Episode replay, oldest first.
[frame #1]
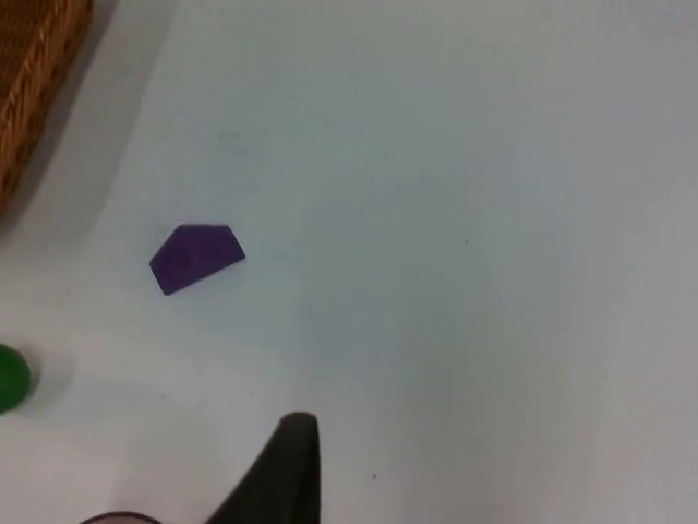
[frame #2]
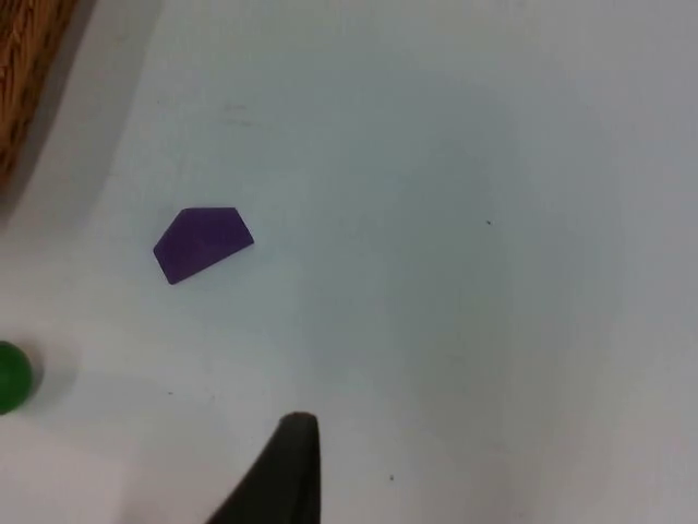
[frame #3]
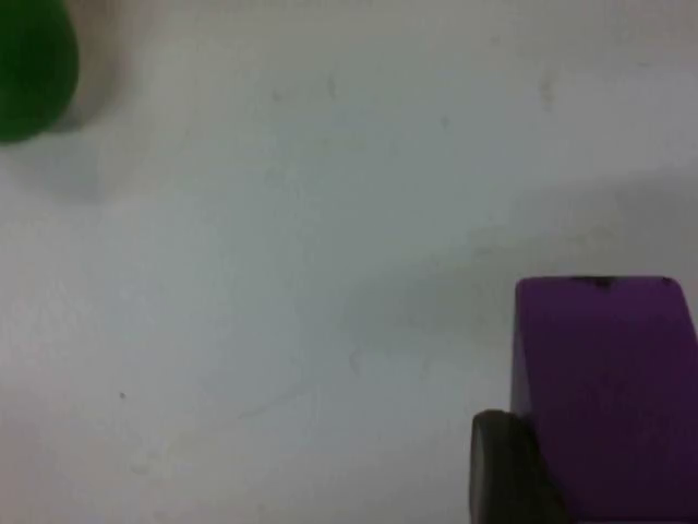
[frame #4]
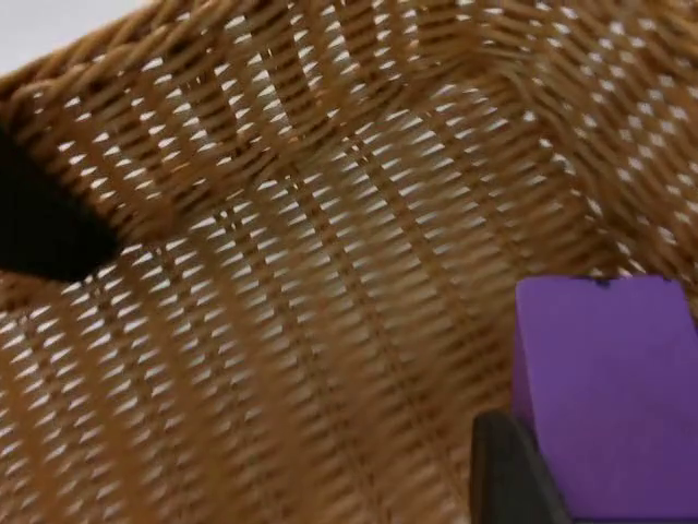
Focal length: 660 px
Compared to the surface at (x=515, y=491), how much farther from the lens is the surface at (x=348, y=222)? 145 millimetres.
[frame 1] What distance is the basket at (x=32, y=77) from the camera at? 443 millimetres.
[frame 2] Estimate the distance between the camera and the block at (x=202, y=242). 400 millimetres.
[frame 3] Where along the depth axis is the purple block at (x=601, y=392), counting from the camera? 115 millimetres.
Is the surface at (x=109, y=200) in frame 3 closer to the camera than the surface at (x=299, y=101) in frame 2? Yes.
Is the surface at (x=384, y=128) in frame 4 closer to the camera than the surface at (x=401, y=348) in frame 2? Yes.
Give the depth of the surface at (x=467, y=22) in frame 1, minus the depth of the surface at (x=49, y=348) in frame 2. 140 millimetres.
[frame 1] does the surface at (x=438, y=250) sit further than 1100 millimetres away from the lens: No.
